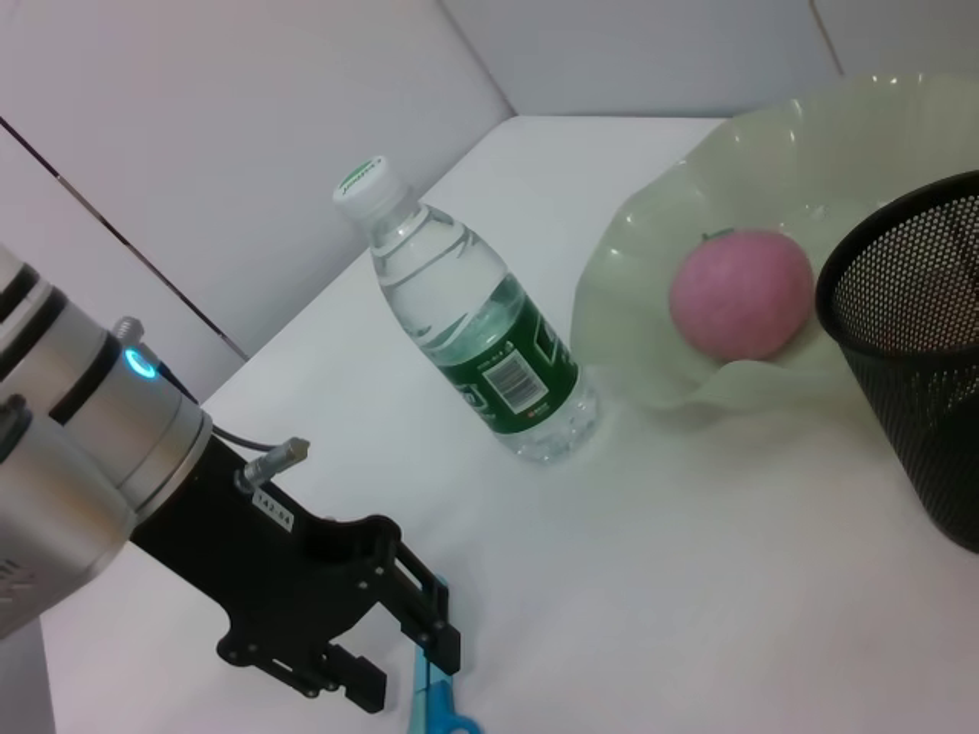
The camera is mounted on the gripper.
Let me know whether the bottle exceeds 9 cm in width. no
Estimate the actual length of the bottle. ~18.0 cm
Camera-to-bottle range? ~44.6 cm
